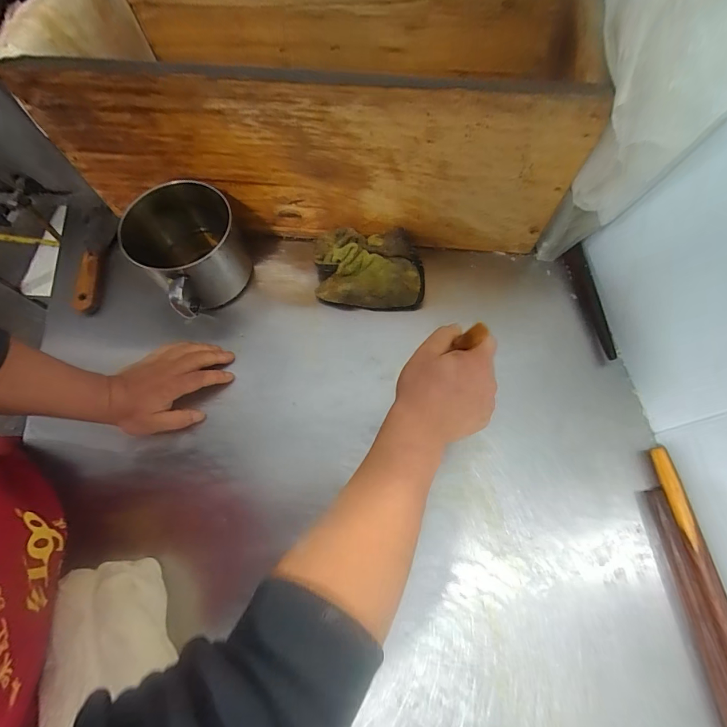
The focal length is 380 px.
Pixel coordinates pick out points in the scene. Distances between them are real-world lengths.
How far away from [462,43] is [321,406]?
1.946 ft

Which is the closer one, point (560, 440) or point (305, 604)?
point (305, 604)

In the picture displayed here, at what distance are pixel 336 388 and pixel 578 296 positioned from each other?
37.0 centimetres

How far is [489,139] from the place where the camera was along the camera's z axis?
406 mm

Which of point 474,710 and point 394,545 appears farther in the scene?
point 474,710

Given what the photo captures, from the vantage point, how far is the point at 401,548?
0.256 meters

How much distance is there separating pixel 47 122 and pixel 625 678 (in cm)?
87.6

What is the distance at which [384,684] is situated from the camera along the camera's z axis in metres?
0.386

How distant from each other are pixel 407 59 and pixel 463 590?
0.721 metres

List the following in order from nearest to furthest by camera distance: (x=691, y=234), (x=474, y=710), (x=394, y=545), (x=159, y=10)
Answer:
(x=394, y=545) → (x=474, y=710) → (x=691, y=234) → (x=159, y=10)

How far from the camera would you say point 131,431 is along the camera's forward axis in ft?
1.508

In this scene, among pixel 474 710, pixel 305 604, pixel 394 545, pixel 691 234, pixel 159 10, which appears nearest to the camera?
pixel 305 604

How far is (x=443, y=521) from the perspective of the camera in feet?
1.443

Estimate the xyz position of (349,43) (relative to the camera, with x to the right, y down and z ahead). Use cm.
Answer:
(-2.0, -45.7, 53.9)

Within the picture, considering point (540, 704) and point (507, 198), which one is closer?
point (540, 704)

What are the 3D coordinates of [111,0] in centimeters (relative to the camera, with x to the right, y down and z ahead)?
(-32.7, -47.2, 49.1)

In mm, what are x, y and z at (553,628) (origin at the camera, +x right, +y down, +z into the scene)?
(201, 282, 400)

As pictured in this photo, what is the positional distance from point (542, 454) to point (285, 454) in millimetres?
324

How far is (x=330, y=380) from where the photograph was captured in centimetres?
50.8

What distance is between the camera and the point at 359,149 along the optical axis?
16.95 inches

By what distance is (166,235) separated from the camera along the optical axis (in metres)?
0.517

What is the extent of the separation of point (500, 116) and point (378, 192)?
0.535ft

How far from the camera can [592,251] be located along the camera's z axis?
0.517 meters
